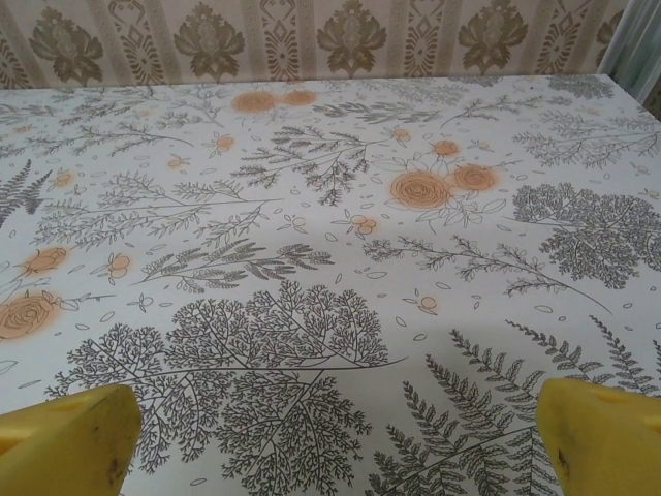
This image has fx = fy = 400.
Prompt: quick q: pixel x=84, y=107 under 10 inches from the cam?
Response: nope

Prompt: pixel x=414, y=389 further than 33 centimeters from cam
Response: nope

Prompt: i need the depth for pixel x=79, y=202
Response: 27.0 centimeters

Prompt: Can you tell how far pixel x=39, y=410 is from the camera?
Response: 7.7 centimeters

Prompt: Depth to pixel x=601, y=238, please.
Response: 23.9 centimeters

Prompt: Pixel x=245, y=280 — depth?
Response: 22.1 centimeters

